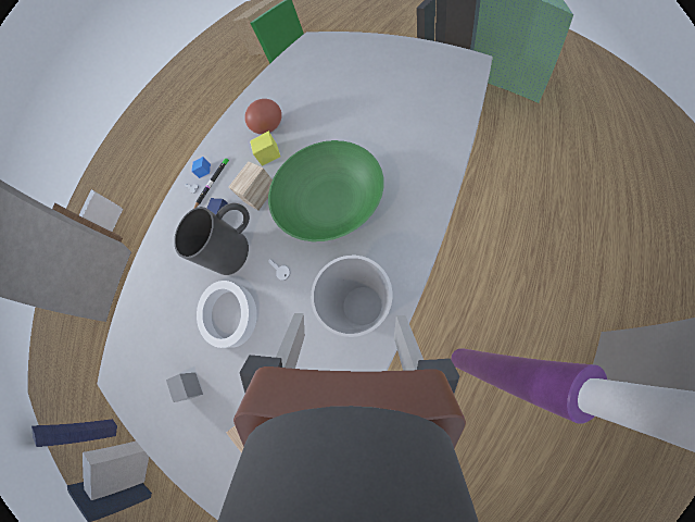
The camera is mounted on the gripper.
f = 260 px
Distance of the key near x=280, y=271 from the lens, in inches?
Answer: Approx. 14.8 in.
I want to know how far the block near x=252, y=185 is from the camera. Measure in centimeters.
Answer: Approx. 37.5 cm.
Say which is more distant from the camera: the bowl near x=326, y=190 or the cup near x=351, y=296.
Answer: The bowl.
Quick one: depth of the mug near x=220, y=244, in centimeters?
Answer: Approx. 33.0 cm.
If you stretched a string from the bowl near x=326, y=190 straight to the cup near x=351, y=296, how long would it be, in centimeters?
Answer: Approx. 17.1 cm.
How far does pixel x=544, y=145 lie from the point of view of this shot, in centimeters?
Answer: Approx. 122.0 cm.
